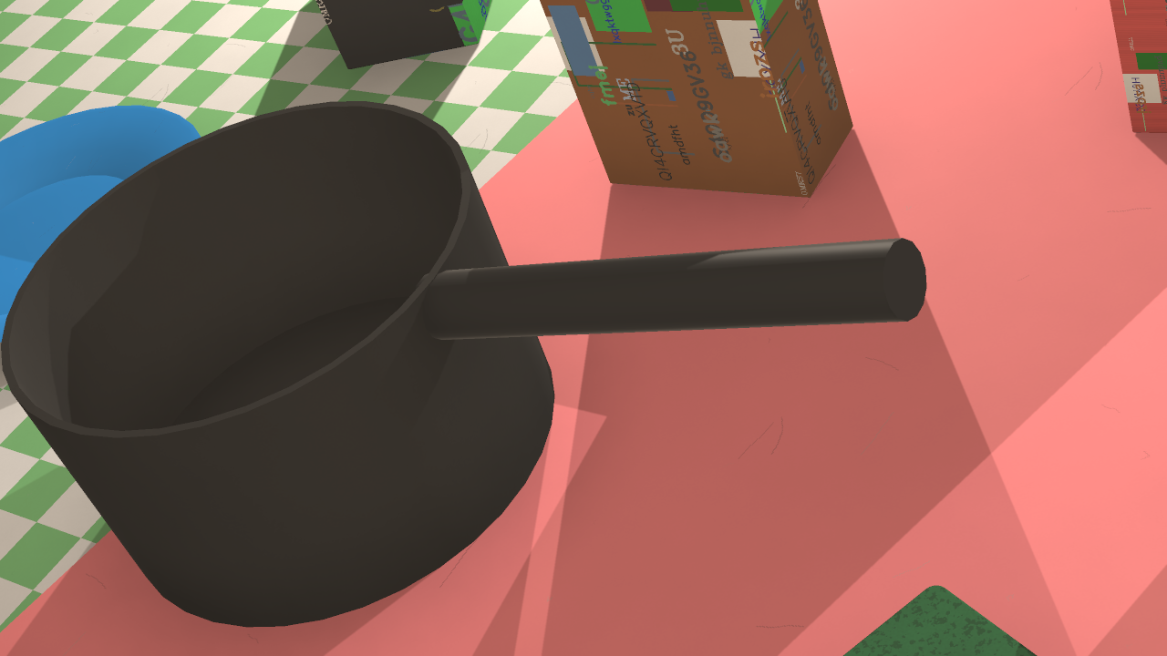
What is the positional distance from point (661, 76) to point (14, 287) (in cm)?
32.0

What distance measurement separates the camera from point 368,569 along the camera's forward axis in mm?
656

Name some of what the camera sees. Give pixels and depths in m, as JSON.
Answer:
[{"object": "pot", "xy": [294, 289], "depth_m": 0.781}]

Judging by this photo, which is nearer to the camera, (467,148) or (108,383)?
(108,383)

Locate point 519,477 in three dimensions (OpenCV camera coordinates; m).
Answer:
(-0.022, 0.051, 0.682)

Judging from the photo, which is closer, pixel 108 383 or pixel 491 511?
pixel 491 511

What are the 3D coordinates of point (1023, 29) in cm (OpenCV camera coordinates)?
(17.5, -11.8, 79.2)

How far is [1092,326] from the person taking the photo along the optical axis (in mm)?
656

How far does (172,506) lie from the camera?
635mm

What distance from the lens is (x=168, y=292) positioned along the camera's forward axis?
29.76 inches

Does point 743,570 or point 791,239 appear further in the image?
point 791,239

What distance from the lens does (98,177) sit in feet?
3.051

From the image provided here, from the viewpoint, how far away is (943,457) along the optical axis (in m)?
0.633

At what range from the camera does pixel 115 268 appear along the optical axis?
0.736 meters

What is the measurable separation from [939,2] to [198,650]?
15.70 inches

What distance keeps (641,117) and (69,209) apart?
11.80 inches

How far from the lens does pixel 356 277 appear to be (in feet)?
2.557

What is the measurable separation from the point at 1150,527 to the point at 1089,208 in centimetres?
15.2
